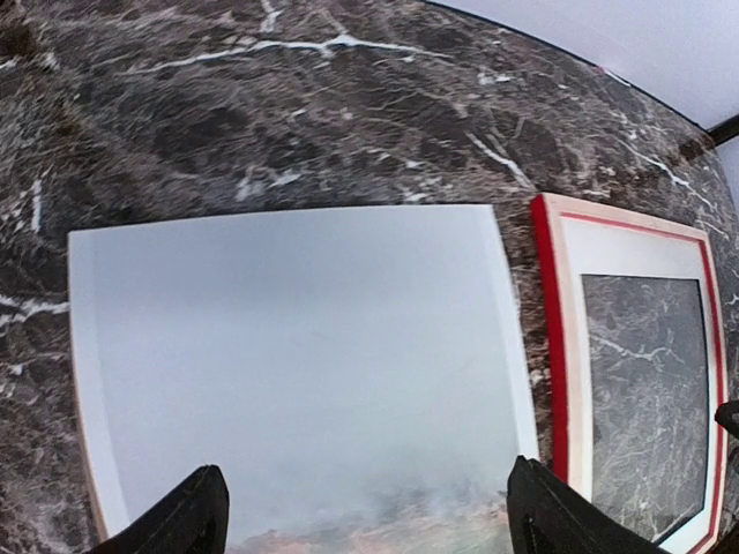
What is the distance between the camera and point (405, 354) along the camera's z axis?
9.80 inches

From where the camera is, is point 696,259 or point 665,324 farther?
point 696,259

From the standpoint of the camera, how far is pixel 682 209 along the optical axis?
1.350 feet

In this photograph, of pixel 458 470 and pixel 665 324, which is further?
pixel 665 324

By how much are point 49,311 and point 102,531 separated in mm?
140

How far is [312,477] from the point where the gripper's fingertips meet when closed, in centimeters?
14.1

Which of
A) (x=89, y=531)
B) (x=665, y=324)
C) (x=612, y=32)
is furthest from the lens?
(x=612, y=32)

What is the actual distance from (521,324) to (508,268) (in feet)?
0.146

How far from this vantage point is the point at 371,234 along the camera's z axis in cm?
25.8

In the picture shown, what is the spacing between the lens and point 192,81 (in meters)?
0.251

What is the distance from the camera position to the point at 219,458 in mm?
202

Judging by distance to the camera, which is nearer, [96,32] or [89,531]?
[89,531]

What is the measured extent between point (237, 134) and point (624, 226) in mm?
367

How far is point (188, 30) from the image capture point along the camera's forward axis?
0.259 meters

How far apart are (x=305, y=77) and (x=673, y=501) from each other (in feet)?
1.897

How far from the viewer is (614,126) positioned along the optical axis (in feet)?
1.293

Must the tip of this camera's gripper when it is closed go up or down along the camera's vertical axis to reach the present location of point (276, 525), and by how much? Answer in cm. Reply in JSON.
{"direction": "down", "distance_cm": 9.3}

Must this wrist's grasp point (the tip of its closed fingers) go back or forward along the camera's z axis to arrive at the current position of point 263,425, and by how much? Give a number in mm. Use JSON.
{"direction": "forward", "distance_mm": 122}

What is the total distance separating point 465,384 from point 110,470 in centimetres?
23.3

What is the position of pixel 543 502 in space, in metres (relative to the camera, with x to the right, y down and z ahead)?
(0.041, 0.049, 0.071)

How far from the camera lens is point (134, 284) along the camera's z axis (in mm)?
210

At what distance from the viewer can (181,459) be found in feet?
0.641

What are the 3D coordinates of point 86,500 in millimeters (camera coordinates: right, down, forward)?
(-165, 134, 173)

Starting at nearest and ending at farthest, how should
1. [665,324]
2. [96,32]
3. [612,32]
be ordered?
[96,32] < [665,324] < [612,32]

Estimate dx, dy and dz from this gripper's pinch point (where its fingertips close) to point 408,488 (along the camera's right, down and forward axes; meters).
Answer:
(0.029, 0.081, 0.136)

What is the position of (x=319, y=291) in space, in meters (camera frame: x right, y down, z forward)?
(-0.025, 0.008, 0.242)

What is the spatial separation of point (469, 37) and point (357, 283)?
293 mm
